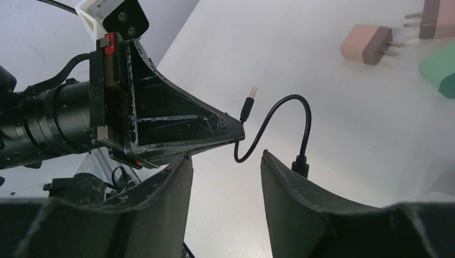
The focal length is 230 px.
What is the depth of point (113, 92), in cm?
17.2
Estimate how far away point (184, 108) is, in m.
0.184
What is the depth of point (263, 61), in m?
0.402
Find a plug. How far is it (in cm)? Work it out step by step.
Position in the image: (365, 45)
Endpoints: (367, 64), (374, 26)
Size in the image = sqrt((374 - 367)**2 + (64 - 26)**2) = 39 px
Physical size ~ 4.6 cm
Depth = focal length * physical size / size in the image = 230 * 4.6 / 39 = 27.1 cm
